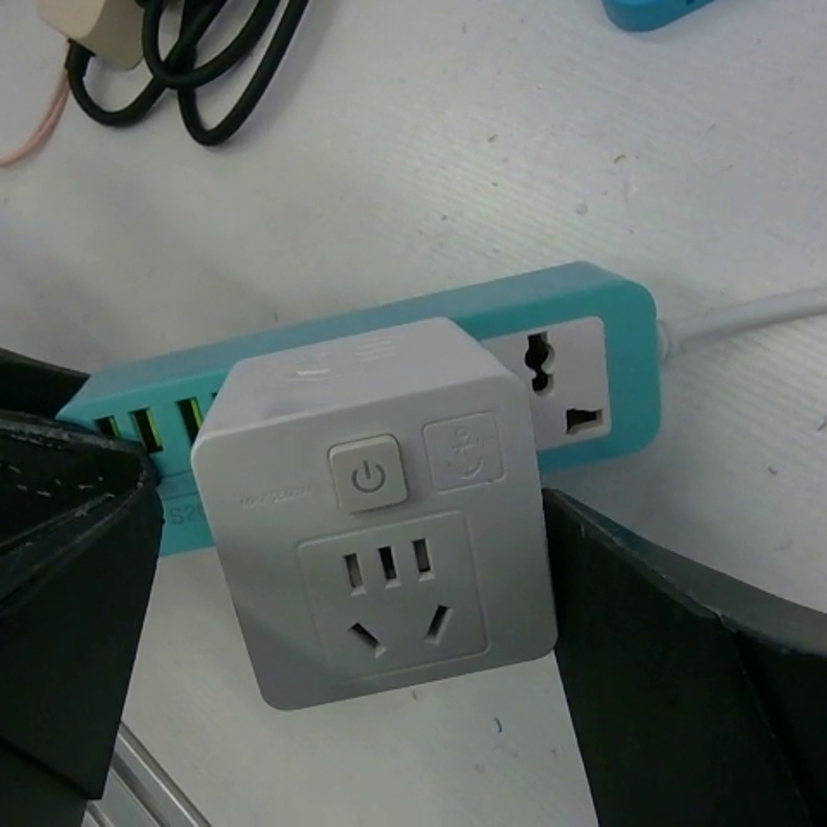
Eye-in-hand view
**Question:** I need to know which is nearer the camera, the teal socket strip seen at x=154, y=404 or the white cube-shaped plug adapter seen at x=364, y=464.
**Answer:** white cube-shaped plug adapter

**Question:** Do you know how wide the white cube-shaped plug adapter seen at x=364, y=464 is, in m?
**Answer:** 0.057

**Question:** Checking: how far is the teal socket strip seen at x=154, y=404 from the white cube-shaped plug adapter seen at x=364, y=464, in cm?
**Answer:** 7.7

